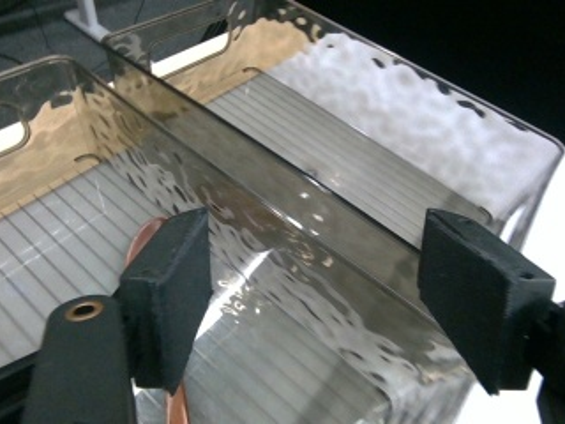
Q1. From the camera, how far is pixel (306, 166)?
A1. 30.0 centimetres.

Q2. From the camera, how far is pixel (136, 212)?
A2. 24.6 centimetres.

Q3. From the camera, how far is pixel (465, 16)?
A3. 69.3 centimetres.

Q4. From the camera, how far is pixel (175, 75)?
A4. 29.7 centimetres.

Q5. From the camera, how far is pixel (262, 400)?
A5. 19.1 centimetres.

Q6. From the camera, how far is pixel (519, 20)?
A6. 63.4 centimetres.

